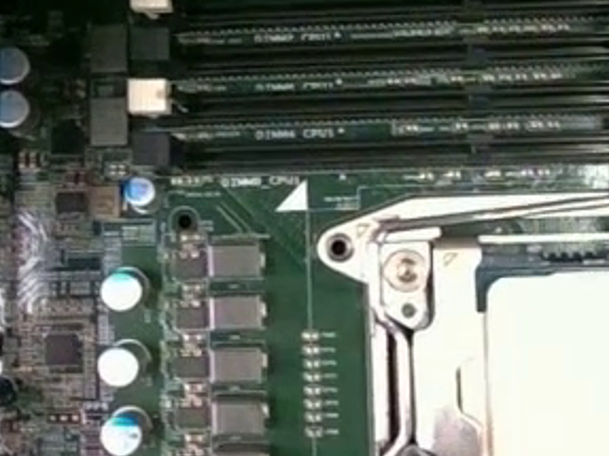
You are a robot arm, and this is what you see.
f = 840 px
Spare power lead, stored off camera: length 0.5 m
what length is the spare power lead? The spare power lead is 0.5 m long.
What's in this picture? A close-up of a green computer motherboard with memory slots along the top, round capacitors on the left and a metal processor socket frame at the right.
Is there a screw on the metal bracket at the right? Yes, there is
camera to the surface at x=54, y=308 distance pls roughly 174 millimetres
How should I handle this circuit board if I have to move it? By the edges, with static protection
